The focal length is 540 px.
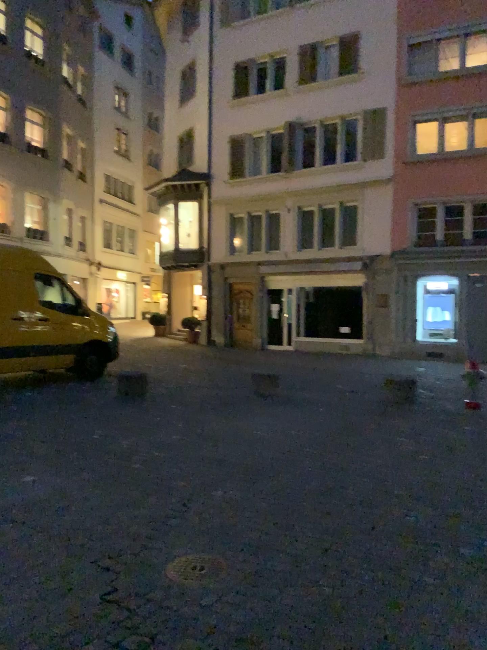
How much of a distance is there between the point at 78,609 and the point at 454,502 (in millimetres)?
2643

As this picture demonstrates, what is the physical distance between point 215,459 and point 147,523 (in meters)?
1.53

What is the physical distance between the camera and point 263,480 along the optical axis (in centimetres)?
427

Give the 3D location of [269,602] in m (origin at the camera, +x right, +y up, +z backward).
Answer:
(0.12, -1.30, -2.46)

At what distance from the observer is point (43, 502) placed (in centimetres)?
369

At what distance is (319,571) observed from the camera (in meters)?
2.75

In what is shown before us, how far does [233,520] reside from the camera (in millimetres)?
3402

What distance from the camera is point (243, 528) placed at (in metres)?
3.29

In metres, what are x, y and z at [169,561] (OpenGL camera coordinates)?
(-0.38, -1.28, -2.84)

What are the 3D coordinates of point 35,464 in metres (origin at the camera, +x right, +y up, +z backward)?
(-1.74, -1.23, -4.51)

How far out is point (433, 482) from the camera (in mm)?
4285

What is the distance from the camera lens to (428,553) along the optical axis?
2963 millimetres

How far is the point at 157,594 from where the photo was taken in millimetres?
2512

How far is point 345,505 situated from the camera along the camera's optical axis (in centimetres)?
373
